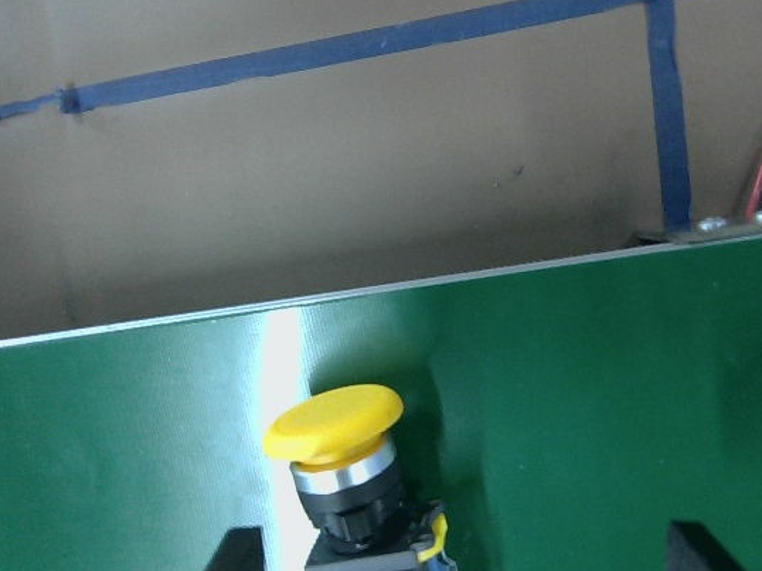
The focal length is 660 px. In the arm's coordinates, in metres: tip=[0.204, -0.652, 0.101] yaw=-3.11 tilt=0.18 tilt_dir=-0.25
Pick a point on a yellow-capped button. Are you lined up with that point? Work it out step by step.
Yellow-capped button: at (334, 428)
Going straight down, the gripper lands at: (473, 488)
Gap right in the picture ~ -0.033 m
Gap up in the picture ~ 0.025 m
Picture right, in the arm's axes = (cos(yaw), sin(yaw)) = (cos(-3.11), sin(-3.11)) = (-1.000, -0.032)
Picture up, in the arm's axes = (-sin(yaw), cos(yaw)) = (0.032, -1.000)
Move = gap right * picture right + gap up * picture up = -0.033 * (-1.000, -0.032) + 0.025 * (0.032, -1.000) = (0.034, -0.024) m
New position = tip + move = (0.204, -0.652) + (0.034, -0.024) = (0.238, -0.676) m
Length of the move = sqrt(0.034**2 + (-0.024)**2) = 0.042 m
Lined up (within 0.02 m)? 0.042 >= 0.02, so no
